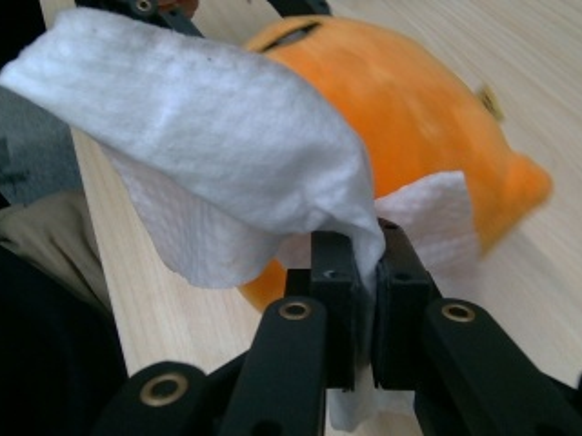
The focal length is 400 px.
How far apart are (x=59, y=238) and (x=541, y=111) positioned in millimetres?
375

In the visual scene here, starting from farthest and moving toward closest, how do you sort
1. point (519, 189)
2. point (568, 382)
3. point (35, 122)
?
1. point (35, 122)
2. point (568, 382)
3. point (519, 189)

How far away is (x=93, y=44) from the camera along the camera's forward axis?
7.2 centimetres

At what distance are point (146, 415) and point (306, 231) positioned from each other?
0.051 m

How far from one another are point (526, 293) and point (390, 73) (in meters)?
0.125

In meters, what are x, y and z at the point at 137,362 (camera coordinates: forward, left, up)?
(0.190, 0.072, -0.068)

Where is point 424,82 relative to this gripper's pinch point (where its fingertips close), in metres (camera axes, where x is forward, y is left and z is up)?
(0.016, -0.028, 0.051)

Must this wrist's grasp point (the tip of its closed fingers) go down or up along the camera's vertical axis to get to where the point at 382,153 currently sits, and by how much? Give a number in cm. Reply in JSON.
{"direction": "up", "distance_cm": 2.4}

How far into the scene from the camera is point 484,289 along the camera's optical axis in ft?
0.599

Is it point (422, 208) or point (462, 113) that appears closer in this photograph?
point (422, 208)

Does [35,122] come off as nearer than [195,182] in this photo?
No

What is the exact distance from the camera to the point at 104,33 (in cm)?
7.2

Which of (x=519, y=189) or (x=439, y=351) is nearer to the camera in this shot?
(x=439, y=351)

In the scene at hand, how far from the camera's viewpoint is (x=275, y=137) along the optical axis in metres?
0.079

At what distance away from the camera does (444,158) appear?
111 millimetres

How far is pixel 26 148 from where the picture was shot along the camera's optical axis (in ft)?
4.223

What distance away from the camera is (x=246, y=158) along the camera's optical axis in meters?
0.080

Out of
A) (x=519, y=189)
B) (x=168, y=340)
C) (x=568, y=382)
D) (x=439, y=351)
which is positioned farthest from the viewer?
(x=168, y=340)

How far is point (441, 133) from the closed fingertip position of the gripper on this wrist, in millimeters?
48

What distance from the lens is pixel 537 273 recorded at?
18.2 cm

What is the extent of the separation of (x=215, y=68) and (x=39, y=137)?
58.09 inches

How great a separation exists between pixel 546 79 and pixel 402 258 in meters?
0.242

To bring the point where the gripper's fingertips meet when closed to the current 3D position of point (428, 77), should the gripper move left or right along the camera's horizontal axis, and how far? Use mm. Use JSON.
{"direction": "right", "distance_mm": 30}

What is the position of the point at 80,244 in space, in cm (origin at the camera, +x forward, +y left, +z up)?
(34.3, 17.6, -2.2)

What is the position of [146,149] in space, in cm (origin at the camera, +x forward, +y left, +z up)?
(7.8, 2.8, 1.3)

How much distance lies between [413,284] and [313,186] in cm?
2.9

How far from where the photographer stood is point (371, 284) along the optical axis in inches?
3.32
